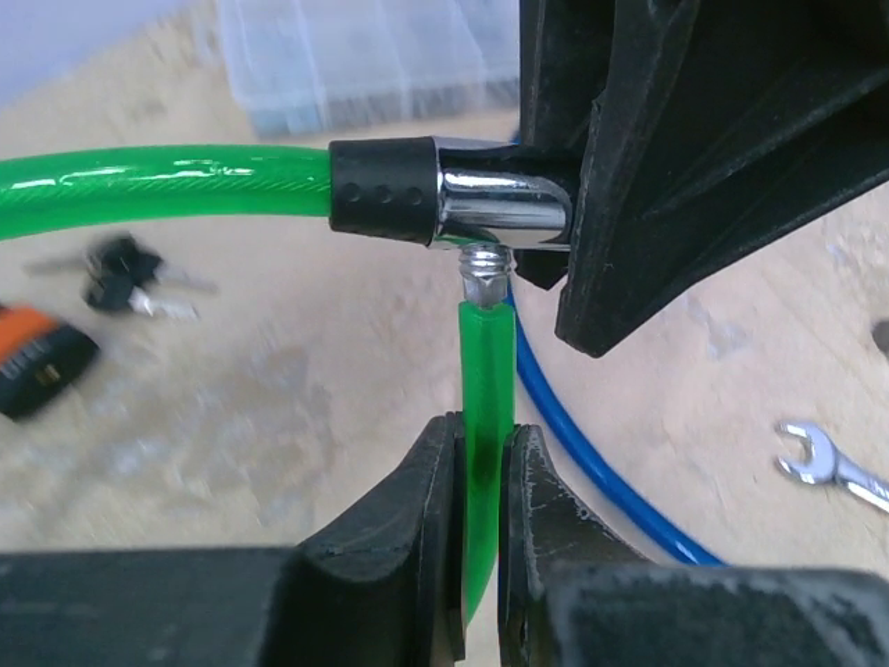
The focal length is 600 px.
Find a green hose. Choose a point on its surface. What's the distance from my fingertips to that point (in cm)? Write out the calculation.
Where the fingertips would meet: pixel (489, 436), depth ≈ 14.8 cm
Green hose: pixel (15, 198), depth ≈ 10.0 cm
Forward = object depth − fingertip depth = 10.0 − 14.8 = -4.8 cm
Right of the fingertips ≈ -7.7 cm
Down from the fingertips ≈ -4.8 cm
Straight-line distance = √(forward² + right² + down²) = √((-4.8)² + (-7.7)² + (-4.8)²) = 10.3 cm
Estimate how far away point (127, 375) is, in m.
0.287
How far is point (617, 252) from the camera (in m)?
0.121
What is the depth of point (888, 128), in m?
0.110
